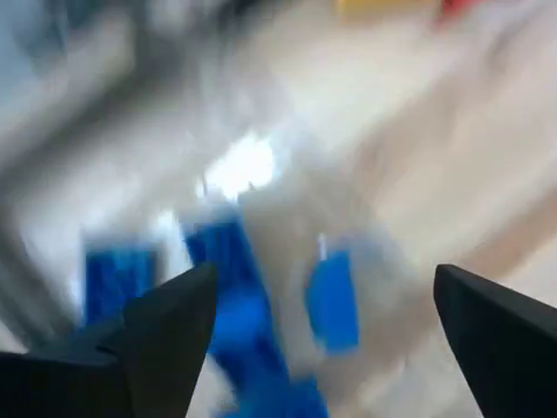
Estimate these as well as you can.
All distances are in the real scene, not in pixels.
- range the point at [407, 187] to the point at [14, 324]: 23 centimetres
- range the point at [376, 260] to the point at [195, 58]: 16 centimetres
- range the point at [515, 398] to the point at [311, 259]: 15 centimetres
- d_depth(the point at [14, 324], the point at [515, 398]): 13 centimetres
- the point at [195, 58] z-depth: 21 centimetres
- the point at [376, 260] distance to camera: 22 centimetres
